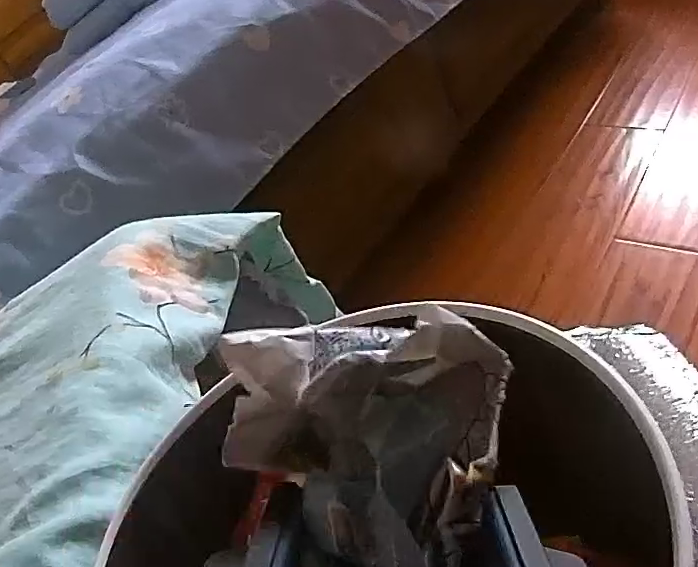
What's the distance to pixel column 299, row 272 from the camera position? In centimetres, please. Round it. 47 centimetres
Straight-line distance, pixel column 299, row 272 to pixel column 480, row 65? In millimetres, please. 763 millimetres
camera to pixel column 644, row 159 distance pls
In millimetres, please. 914 millimetres
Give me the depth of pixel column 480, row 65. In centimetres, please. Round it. 107 centimetres
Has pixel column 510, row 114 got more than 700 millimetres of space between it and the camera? yes
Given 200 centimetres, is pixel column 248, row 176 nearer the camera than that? yes
